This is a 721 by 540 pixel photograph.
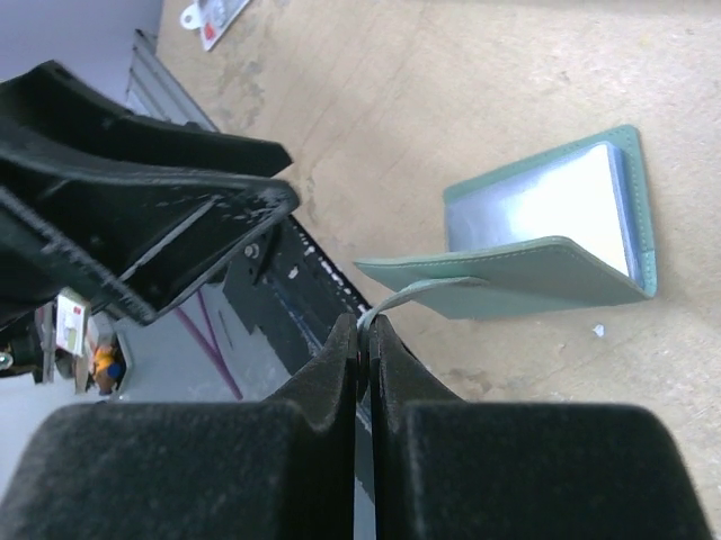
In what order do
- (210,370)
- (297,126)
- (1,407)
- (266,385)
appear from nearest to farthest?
(297,126) → (266,385) → (210,370) → (1,407)

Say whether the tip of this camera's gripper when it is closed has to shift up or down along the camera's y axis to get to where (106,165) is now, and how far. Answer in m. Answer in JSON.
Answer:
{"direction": "up", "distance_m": 0.057}

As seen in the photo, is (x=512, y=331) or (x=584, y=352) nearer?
(x=584, y=352)

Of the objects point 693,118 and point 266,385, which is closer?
point 693,118

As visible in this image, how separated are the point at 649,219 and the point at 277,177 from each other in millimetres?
289

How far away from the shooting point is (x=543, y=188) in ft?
0.724

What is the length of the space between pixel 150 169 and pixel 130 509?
0.168 metres

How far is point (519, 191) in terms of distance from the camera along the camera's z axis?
0.229 m

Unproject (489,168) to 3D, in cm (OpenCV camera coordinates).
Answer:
(6.8, -6.0, 24.6)

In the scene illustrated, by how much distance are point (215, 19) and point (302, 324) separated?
1.015 feet

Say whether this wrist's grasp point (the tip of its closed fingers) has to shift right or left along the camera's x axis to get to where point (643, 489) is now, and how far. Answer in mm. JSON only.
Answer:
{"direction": "right", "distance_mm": 20}

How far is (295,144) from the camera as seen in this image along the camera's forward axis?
1.202 feet

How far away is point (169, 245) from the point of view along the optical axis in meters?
0.184

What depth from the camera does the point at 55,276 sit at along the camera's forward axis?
175mm

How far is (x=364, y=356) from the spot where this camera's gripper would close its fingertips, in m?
0.043

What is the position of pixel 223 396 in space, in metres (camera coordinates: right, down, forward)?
(-0.160, 0.134, 0.489)

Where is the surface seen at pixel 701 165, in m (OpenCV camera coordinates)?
(0.137, -0.045, 0.179)

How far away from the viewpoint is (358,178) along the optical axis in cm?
31.8

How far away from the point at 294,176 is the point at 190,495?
36.0 cm

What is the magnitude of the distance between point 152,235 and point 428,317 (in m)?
0.172

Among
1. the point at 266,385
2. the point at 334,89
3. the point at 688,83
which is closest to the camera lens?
the point at 688,83

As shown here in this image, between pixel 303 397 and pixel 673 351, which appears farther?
pixel 673 351

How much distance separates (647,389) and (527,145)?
0.132 m

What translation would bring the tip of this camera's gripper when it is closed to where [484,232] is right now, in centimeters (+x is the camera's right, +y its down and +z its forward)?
(6.5, -4.0, 9.2)

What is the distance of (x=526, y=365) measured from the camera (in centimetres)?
24.3

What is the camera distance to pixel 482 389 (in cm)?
26.4

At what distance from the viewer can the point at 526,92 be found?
226mm
